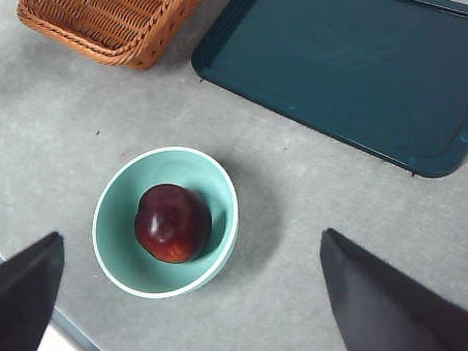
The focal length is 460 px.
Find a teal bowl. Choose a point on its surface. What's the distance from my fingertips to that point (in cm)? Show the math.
Where the fingertips would meet: at (196, 245), depth ≈ 12.3 cm
Teal bowl: at (141, 275), depth ≈ 36.6 cm
Forward = object depth − fingertip depth = 36.6 − 12.3 = 24.3 cm
Right of the fingertips ≈ -4.1 cm
Down from the fingertips ≈ 8.1 cm
Straight-line distance = √(forward² + right² + down²) = √(24.3² + (-4.1)² + 8.1²) = 25.9 cm
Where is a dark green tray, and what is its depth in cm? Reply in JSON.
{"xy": [398, 72], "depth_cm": 40.3}
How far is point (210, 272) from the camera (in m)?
0.336
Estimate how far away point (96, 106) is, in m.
0.502
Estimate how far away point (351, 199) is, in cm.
37.2
